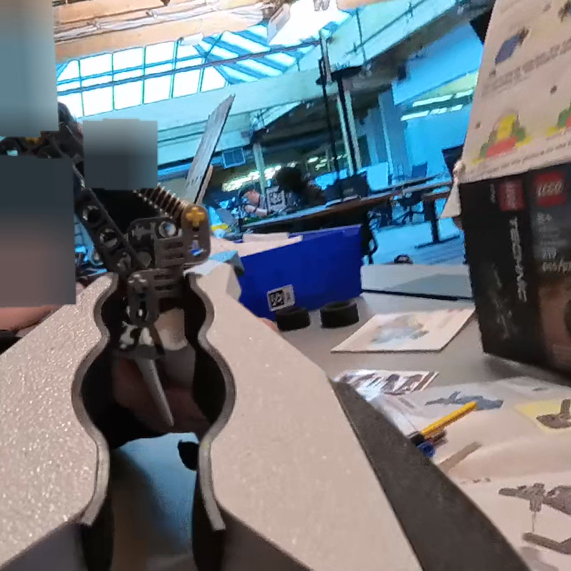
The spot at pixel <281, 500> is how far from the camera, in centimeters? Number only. 7.2
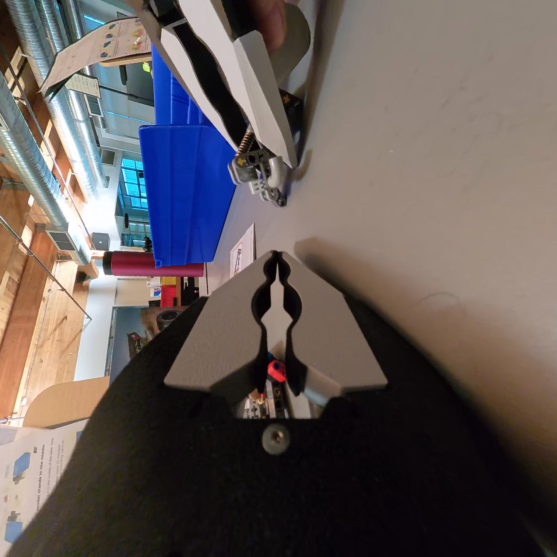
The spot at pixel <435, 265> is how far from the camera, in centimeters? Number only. 7.3
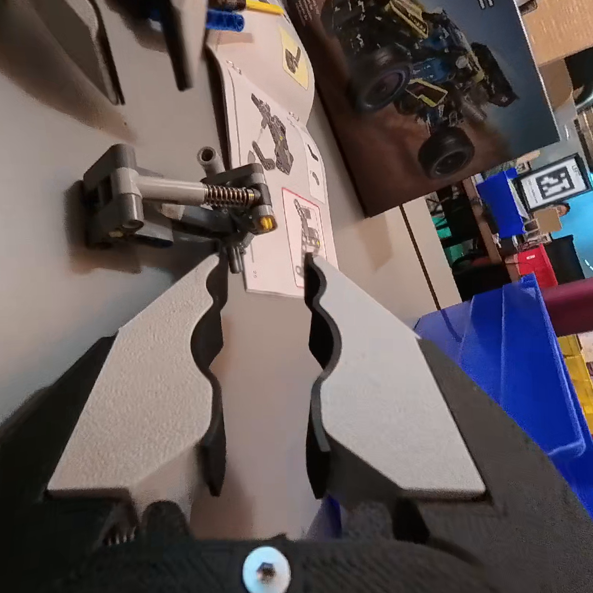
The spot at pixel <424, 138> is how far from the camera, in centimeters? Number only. 31.8
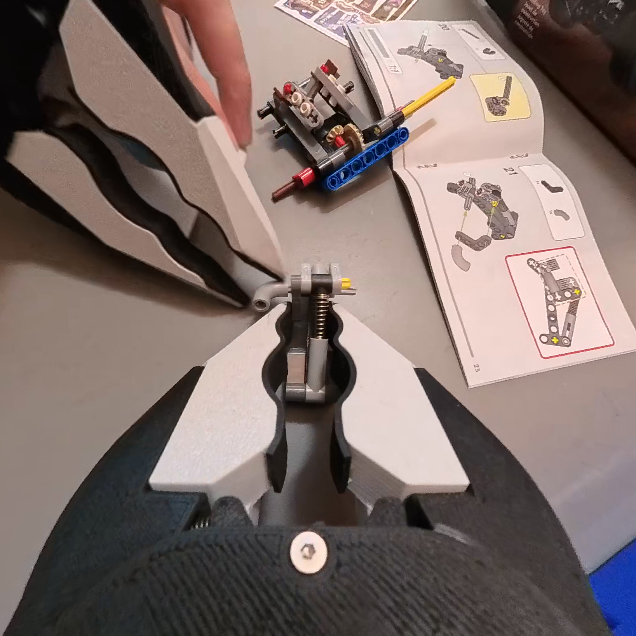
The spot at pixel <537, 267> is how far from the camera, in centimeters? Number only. 18.2
